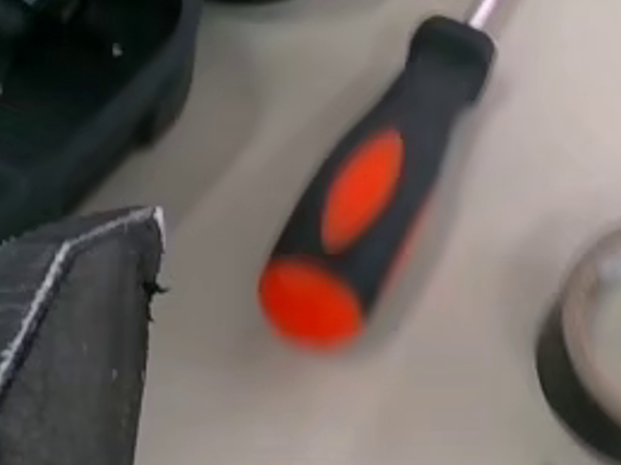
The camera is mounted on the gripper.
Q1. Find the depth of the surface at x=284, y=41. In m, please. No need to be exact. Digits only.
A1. 0.25

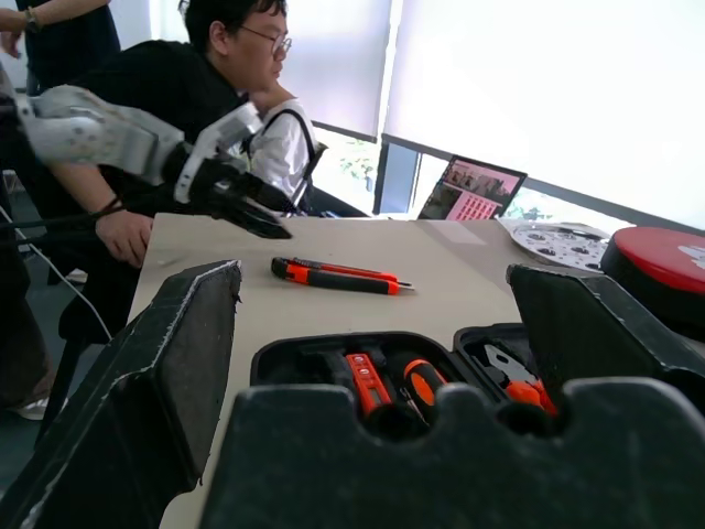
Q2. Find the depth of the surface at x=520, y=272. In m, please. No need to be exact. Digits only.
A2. 0.10

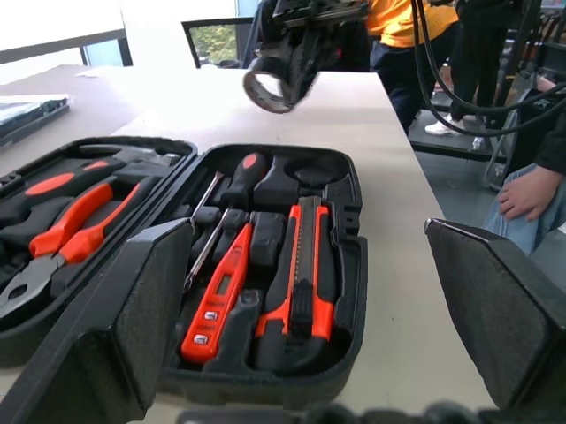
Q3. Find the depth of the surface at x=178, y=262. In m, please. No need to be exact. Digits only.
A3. 0.09

